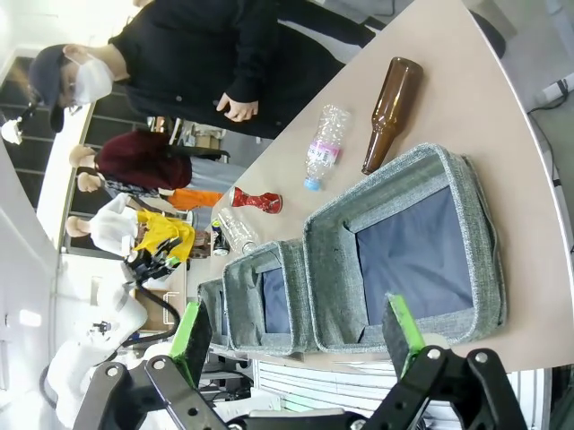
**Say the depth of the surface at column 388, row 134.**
Around 0.48 metres.

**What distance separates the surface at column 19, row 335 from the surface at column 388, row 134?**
Estimated: 4.30 metres.

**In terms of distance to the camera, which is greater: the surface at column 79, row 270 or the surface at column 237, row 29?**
I'd go with the surface at column 79, row 270.

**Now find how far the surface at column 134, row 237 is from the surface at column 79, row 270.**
approx 3.71 metres

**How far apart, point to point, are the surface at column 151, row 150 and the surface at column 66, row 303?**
My estimate is 4.40 metres.

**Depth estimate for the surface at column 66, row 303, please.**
Somewhere near 4.68 metres.

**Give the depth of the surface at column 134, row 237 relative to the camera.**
Roughly 2.49 metres.

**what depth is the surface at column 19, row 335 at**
2.73 metres, roughly.

